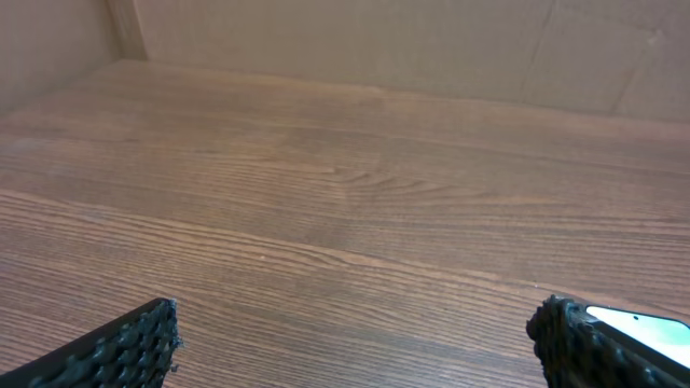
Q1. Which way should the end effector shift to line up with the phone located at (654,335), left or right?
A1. Right, I think.

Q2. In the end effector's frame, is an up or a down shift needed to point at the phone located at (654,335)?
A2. You'd move down.

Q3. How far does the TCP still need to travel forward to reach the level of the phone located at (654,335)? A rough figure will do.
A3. Around 0.11m forward.

